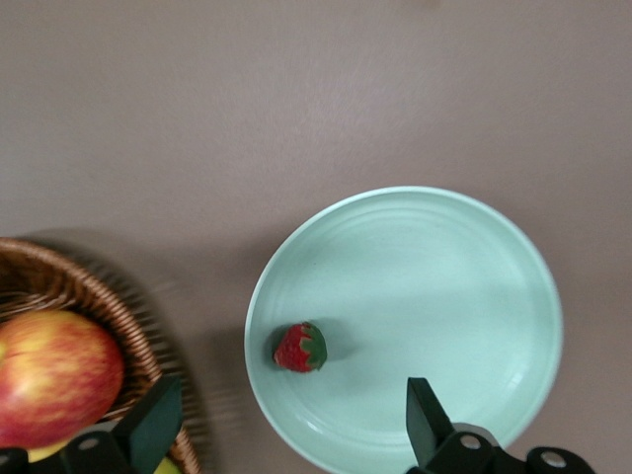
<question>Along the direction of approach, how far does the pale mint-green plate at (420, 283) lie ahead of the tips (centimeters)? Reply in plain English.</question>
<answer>9.4cm.</answer>
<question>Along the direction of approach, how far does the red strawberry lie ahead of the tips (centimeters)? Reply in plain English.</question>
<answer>6.6cm.</answer>
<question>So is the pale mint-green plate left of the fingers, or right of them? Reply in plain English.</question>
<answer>Right, as far as I can tell.</answer>
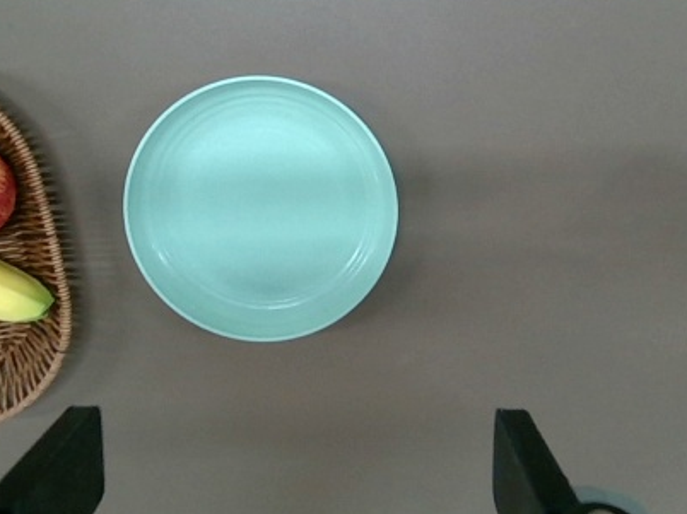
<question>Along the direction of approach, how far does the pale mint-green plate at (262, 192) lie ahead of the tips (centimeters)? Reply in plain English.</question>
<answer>33.5cm.</answer>
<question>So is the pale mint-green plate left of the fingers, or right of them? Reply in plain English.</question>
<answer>Left, as far as I can tell.</answer>
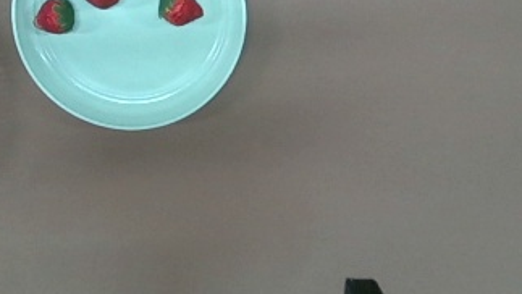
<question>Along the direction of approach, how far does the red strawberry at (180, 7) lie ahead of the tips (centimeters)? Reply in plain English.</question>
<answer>36.0cm.</answer>
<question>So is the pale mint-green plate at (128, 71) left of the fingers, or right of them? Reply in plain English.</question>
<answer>Left, as far as I can tell.</answer>
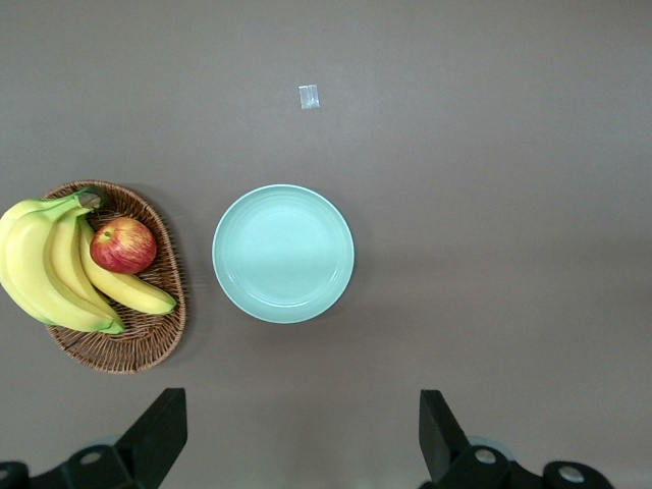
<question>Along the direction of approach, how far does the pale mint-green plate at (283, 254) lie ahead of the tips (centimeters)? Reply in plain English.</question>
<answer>41.0cm.</answer>
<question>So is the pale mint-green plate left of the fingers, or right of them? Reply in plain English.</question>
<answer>Left, as far as I can tell.</answer>
